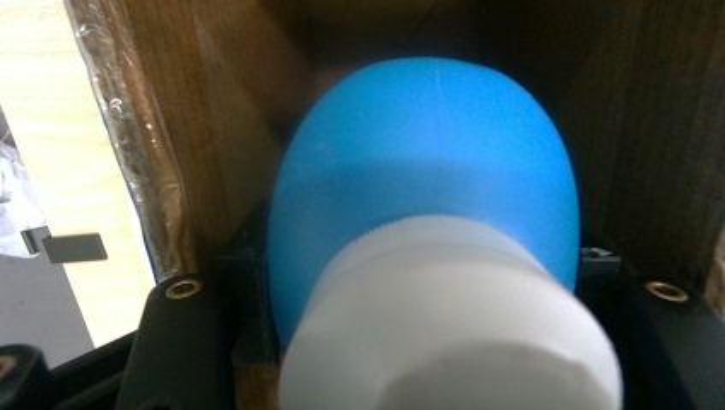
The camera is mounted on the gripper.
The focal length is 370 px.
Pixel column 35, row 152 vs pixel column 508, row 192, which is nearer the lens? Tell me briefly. Pixel column 508, row 192, it seems.
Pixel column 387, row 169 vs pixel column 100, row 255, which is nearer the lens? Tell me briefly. Pixel column 387, row 169, it seems.
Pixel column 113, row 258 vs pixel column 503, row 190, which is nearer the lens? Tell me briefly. Pixel column 503, row 190, it seems.
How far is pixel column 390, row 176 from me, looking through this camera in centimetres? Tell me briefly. 7.8 centimetres from the camera.
